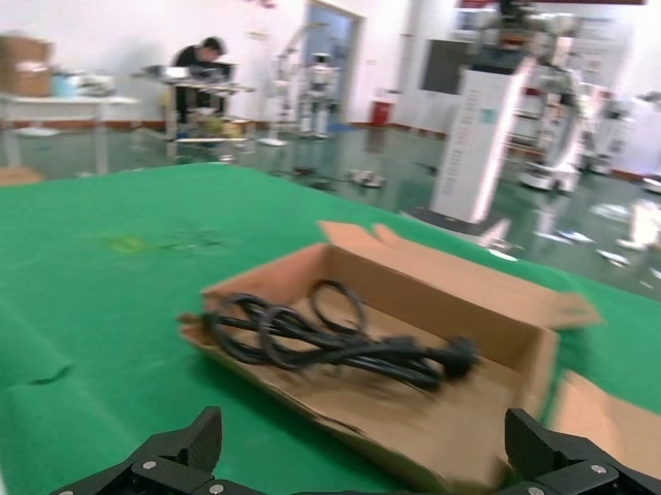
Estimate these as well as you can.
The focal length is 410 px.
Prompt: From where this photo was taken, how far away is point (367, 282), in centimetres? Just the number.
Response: 45.1

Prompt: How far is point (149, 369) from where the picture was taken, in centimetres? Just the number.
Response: 31.8

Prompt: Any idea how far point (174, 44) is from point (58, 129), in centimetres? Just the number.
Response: 161.8

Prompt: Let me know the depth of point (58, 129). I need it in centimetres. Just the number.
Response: 444.6

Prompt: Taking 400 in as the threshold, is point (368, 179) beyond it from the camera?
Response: no

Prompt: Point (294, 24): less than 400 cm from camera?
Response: no

